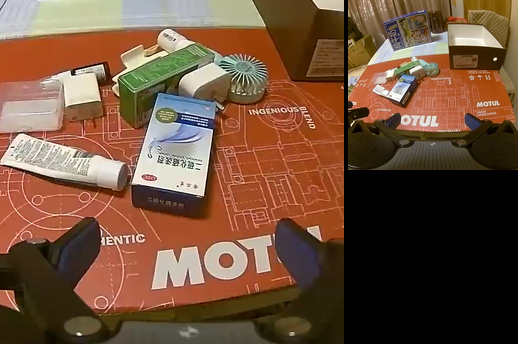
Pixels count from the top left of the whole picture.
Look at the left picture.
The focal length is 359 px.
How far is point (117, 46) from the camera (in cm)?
48.8
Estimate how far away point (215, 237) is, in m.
0.32
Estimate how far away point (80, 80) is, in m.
0.40
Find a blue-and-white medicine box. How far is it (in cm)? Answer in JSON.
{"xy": [177, 153], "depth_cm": 32.7}
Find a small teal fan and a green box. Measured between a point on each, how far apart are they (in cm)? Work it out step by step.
Small teal fan: pixel (247, 74), depth ≈ 42.1 cm
Green box: pixel (162, 81), depth ≈ 37.4 cm
Offset across the image ≈ 9.8 cm
Depth offset = 42.1 - 37.4 = 4.7 cm
Straight-line distance = sqrt(offset across the image^2 + depth offset^2) = sqrt(9.8^2 + 4.7^2) = 10.9 cm
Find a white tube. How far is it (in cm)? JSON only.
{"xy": [64, 161], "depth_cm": 33.9}
